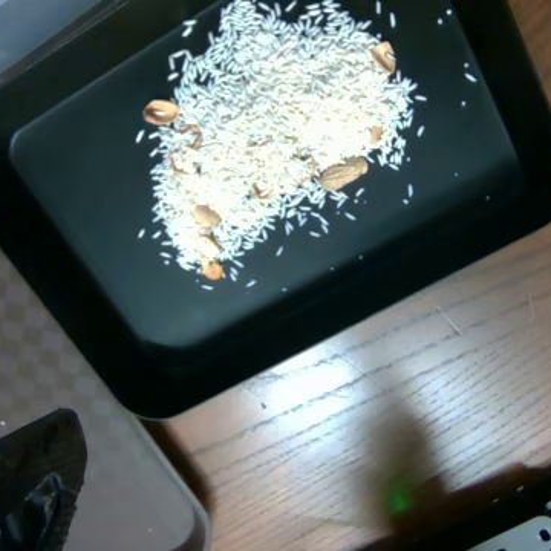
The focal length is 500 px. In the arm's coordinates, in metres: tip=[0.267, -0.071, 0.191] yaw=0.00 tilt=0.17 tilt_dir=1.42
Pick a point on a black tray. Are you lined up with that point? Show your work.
Black tray: pixel (46, 167)
Going straight down, the gripper lands at: (316, 244)
Error right in the picture ≈ -0.151 m
Error up in the picture ≈ 0.043 m
Picture right, in the arm's axes = (cos(yaw), sin(yaw)) = (cos(0.00), sin(0.00)) = (1.000, 0.000)
Picture up, in the arm's axes = (-sin(yaw), cos(yaw)) = (0.000, 1.000)
Move = error right × picture right + error up × picture up = -0.151 × (1.000, 0.000) + 0.043 × (0.000, 1.000) = (-0.151, 0.043) m
New position = tip + move = (0.267, -0.071) + (-0.151, 0.043) = (0.116, -0.028) m
Length of the move = √((-0.151)² + 0.043²) = 0.157 m
Lined up (within 0.02 m)? 0.157 ≥ 0.02, so no
